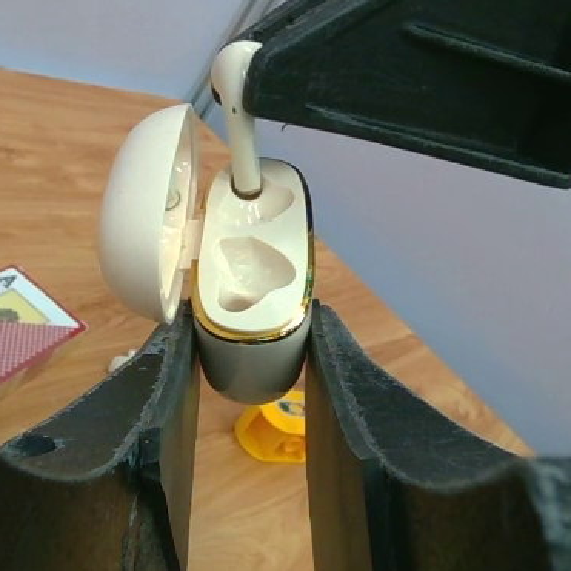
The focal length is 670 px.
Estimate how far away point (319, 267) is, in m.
0.742
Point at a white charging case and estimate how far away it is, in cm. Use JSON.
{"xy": [234, 242], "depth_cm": 12.9}
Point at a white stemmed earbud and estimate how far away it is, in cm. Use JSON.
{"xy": [230, 65], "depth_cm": 13.4}
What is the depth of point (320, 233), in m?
0.850
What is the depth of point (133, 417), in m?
0.087
